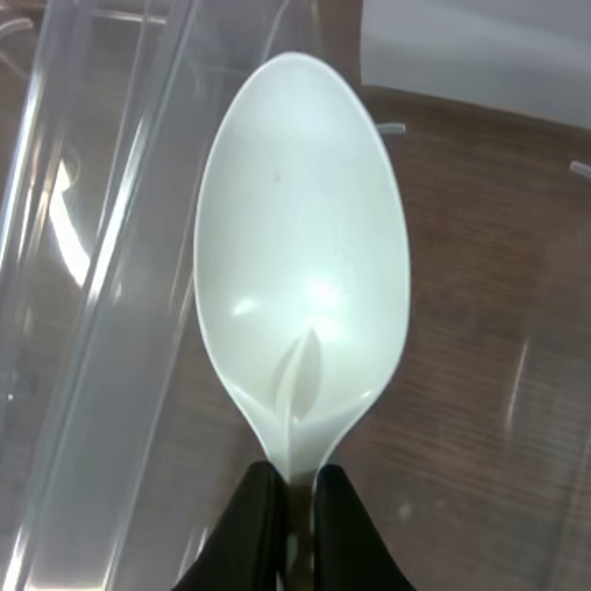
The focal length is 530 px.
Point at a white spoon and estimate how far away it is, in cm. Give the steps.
Pixel: (309, 148)
Edge pixels: (295, 54), (308, 477)
Apparent size = √((308 − 295)² + (477 − 54)²) = 423 px
Physical size ≈ 7.7 cm
Depth = focal length × physical size / apparent size = 530 × 7.7 / 423 = 9.6 cm
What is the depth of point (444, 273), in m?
0.18
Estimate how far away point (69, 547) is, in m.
0.19
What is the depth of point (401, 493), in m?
0.17
